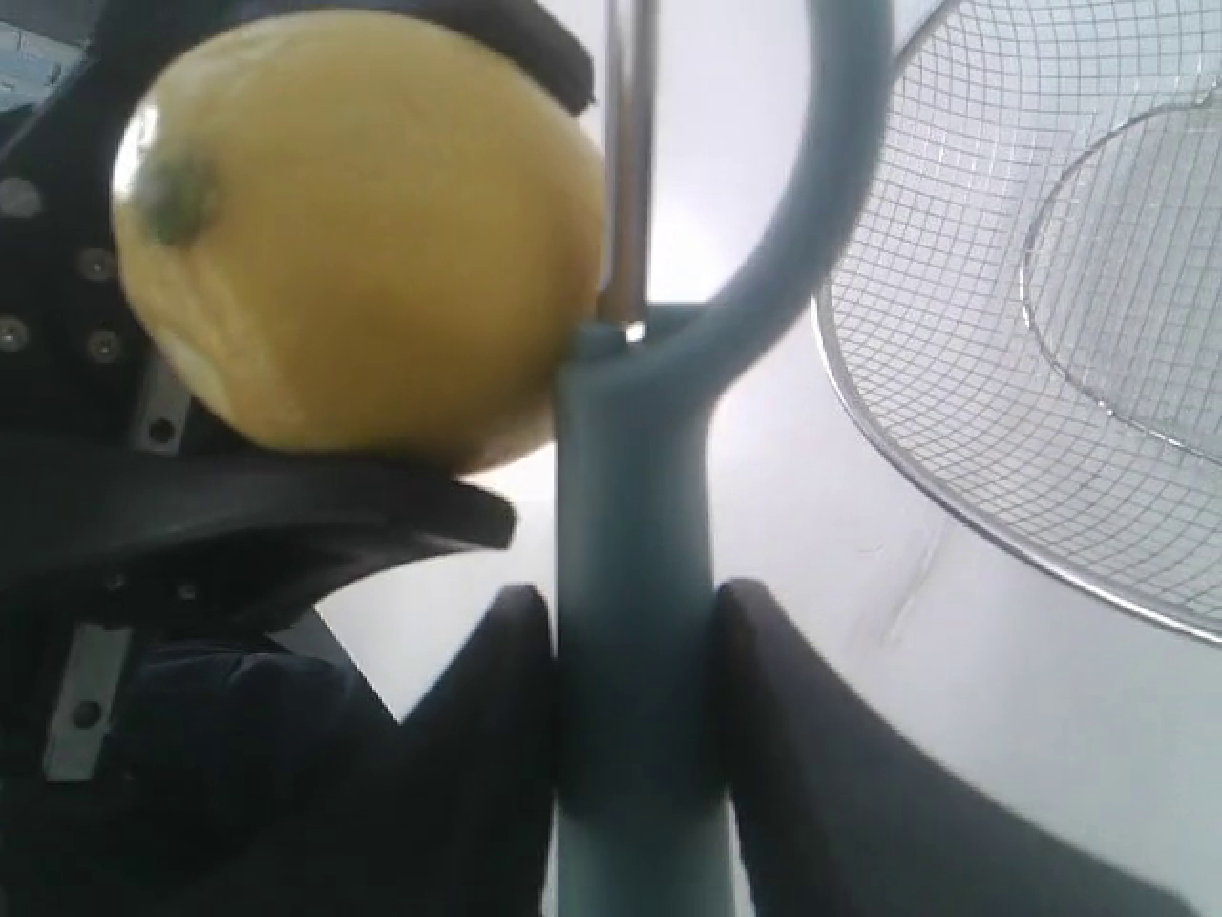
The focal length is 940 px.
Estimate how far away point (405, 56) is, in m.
0.102
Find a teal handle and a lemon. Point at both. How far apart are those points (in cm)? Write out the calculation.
Teal handle: pixel (640, 575), depth ≈ 10.1 cm
Lemon: pixel (363, 232), depth ≈ 9.7 cm
Gap across the image ≈ 4.6 cm
Depth gap = 10.1 − 9.7 = 0.4 cm
Straight-line distance = √(gap across the image² + depth gap²) = √(4.6² + 0.4²) = 4.6 cm
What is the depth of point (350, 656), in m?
0.779
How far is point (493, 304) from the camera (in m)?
0.104
